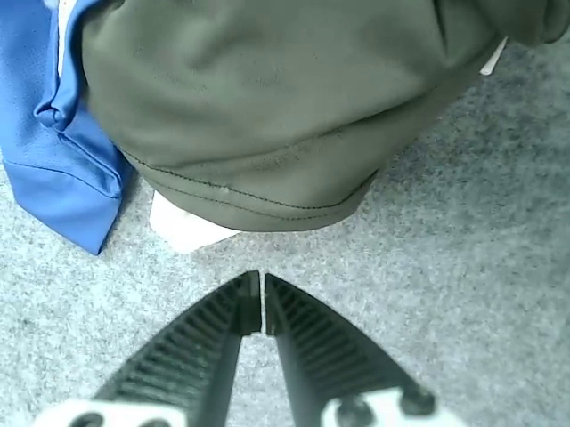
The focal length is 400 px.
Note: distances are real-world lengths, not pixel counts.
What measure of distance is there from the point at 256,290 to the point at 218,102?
69 millimetres

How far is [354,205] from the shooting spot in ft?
0.573

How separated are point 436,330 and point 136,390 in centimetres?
14.6

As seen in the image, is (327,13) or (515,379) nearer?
(327,13)

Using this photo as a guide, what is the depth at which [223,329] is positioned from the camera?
0.336ft

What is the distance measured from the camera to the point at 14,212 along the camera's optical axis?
0.740 feet

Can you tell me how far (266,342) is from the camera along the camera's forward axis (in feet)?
0.667

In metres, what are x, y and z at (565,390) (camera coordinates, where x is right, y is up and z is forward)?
(0.127, -0.080, 0.177)

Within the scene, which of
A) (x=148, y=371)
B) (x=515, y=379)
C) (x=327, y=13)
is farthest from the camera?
(x=515, y=379)

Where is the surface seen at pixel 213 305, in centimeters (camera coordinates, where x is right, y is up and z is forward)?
(-1.8, -2.7, 11.4)

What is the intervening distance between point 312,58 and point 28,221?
7.17 inches

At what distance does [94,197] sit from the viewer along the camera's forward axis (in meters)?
0.198

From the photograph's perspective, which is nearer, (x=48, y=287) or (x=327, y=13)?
(x=327, y=13)

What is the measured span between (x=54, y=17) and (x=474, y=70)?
168mm

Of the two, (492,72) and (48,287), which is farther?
(48,287)

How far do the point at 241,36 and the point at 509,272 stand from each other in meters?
0.146

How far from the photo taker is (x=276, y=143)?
6.00 inches

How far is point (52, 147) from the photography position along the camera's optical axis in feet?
0.629

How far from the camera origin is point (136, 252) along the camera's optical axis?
213 mm

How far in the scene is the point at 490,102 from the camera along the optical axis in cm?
16.7

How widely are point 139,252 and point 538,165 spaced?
19.0 cm

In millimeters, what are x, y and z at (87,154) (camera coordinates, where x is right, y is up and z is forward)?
(-89, 26, 192)

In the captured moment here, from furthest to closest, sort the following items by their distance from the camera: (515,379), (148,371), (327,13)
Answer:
(515,379) → (327,13) → (148,371)
